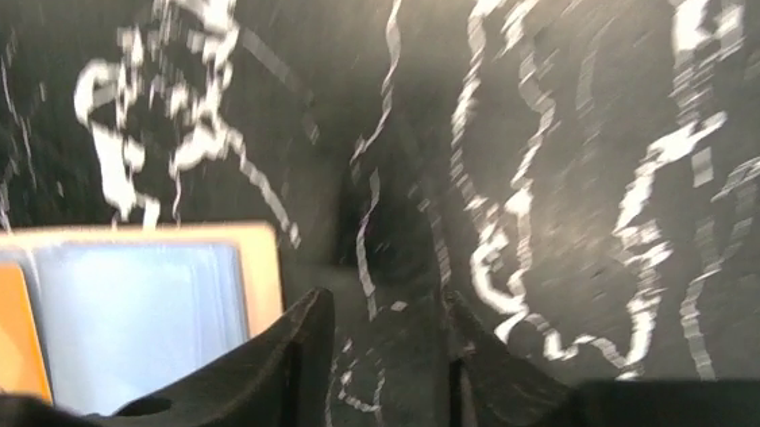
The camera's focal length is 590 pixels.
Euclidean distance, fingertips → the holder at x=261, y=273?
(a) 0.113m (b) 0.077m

b

